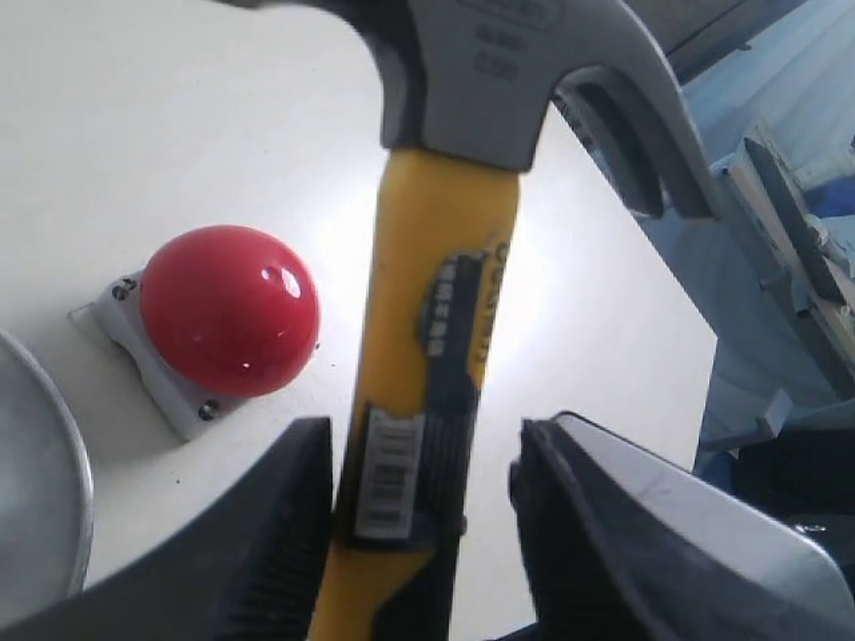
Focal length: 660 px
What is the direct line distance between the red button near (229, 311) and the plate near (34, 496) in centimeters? 10.1 centimetres
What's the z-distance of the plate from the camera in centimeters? 25.7 centimetres
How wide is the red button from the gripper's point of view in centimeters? 9.4 centimetres
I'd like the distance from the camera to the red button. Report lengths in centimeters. 29.2 centimetres
